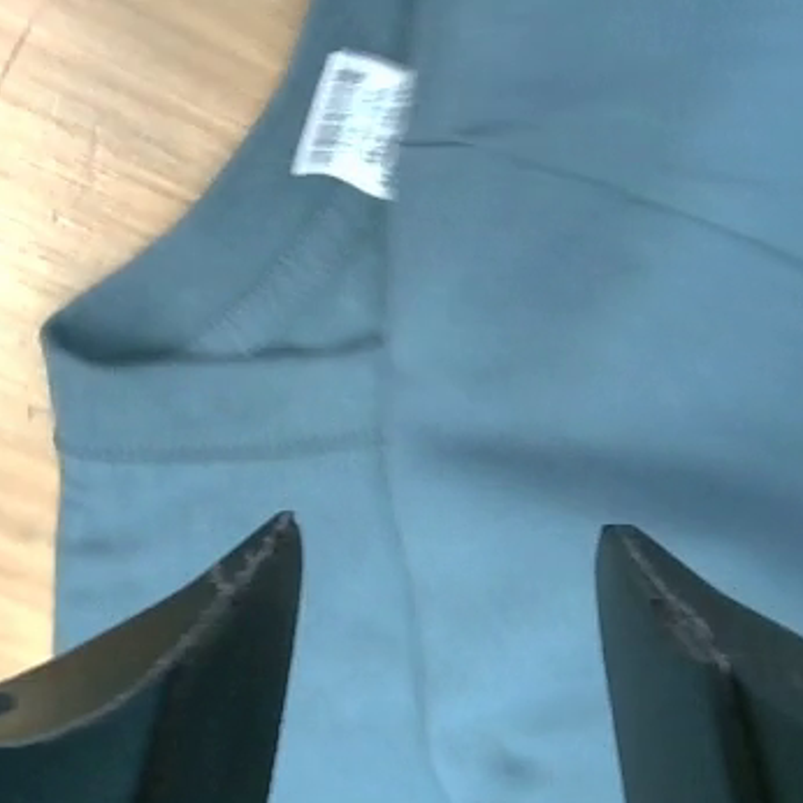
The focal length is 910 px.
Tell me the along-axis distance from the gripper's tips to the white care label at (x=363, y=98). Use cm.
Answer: Roughly 9cm ahead of the tips.
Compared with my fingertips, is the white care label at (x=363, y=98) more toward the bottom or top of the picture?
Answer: The white care label at (x=363, y=98) is closer to the top edge than the fingertips.
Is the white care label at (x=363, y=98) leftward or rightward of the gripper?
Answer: Left!
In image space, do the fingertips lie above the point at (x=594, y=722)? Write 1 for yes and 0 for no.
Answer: 1.
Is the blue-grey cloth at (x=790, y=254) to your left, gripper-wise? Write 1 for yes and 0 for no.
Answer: 0
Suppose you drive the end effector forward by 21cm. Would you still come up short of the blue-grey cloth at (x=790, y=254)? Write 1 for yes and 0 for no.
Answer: 0
